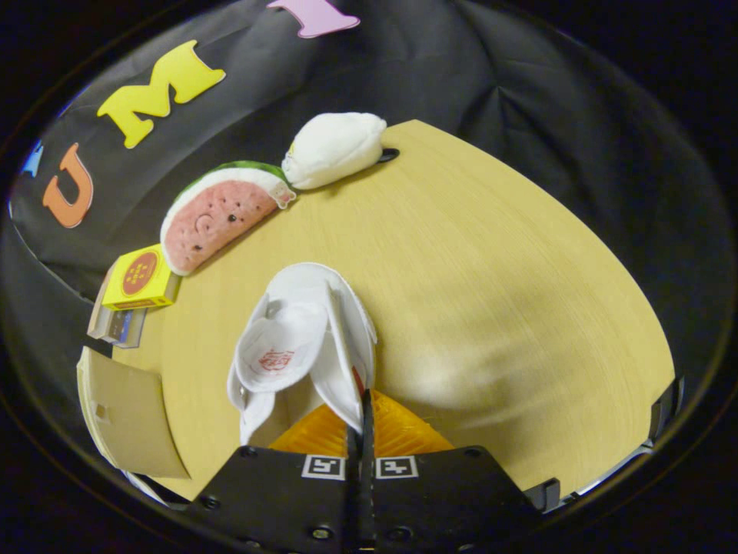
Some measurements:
viewer distance to the watermelon-slice plush near (216,220): 349 mm
viewer distance to the spot at pixel (231,300): 330 mm
viewer distance to the pale wooden table near (501,292): 211 mm
viewer distance to the white plush near (334,148): 315 mm
viewer distance to the spot at pixel (564,212): 234 mm
viewer distance to the spot at pixel (498,249): 240 mm
the spot at pixel (276,226) distance from the white plush near (334,148): 183 mm
